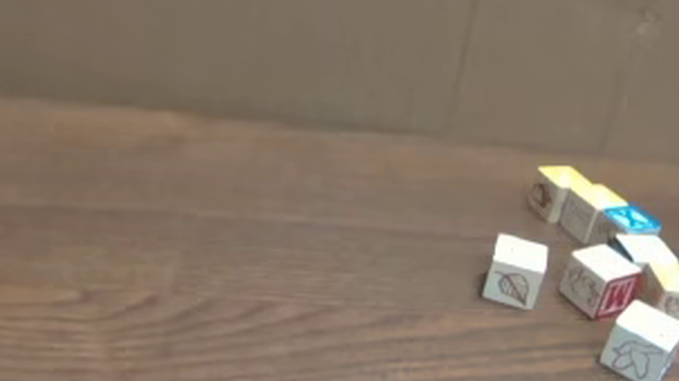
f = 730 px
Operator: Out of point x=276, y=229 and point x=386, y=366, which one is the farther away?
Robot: point x=276, y=229
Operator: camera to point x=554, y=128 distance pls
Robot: 25.2 in
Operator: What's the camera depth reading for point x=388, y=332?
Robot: 15.3 in
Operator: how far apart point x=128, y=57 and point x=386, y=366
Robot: 14.0 in
